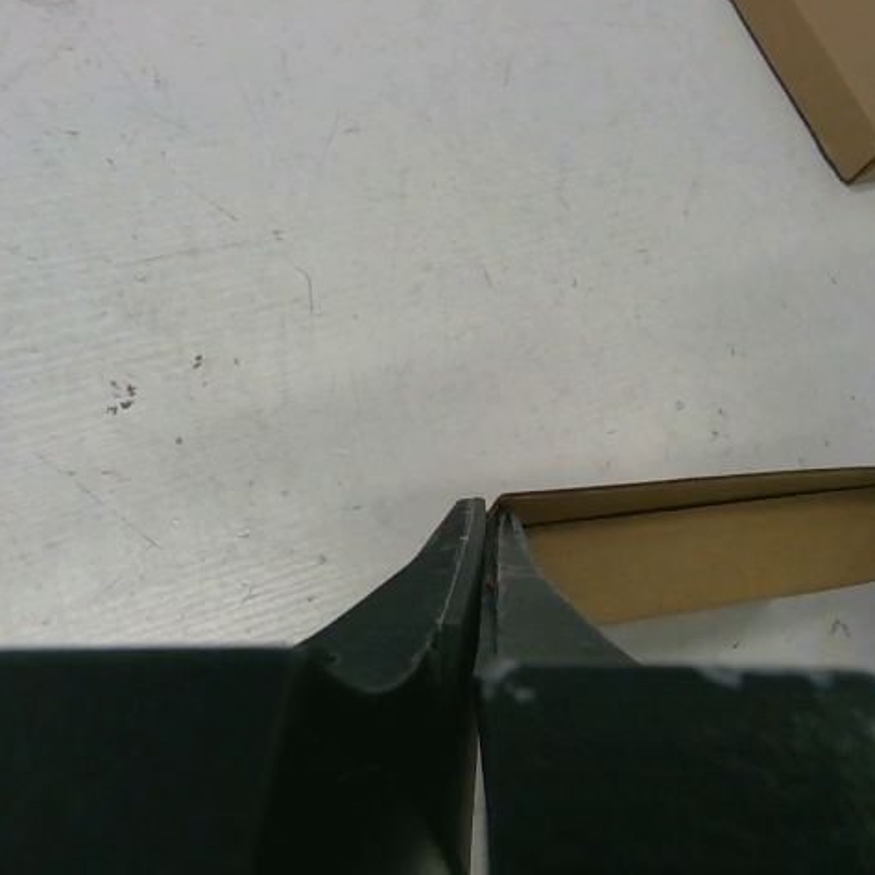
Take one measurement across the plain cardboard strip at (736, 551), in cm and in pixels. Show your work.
True size ≈ 2.3 cm
Edge pixels: (731, 505), (743, 600)
Size in the image = sqrt((743 - 731)^2 + (600 - 505)^2) = 96 px
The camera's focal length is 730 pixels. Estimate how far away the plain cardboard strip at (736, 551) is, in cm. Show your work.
Distance = focal length * true size / size in the image = 730 * 2.3 / 96 = 17.5 cm
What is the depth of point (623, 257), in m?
0.304
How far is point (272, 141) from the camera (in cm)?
28.0
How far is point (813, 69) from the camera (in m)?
0.348
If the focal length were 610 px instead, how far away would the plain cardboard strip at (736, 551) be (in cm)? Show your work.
Distance = focal length * true size / size in the image = 610 * 2.3 / 96 = 14.6 cm
